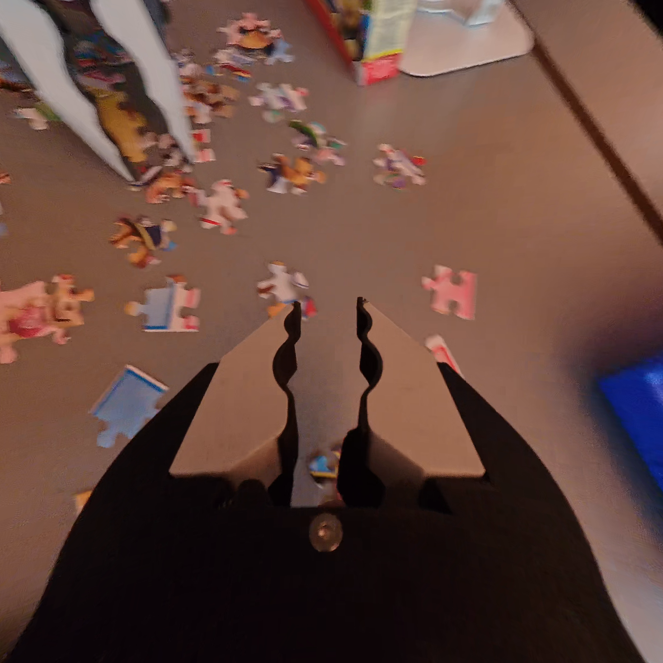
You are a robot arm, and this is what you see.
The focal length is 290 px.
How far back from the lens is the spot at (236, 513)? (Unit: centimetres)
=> 5.1
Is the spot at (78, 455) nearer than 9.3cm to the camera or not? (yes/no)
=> no
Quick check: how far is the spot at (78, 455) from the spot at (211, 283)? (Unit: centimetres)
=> 14.1
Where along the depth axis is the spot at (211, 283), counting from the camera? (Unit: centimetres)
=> 22.0
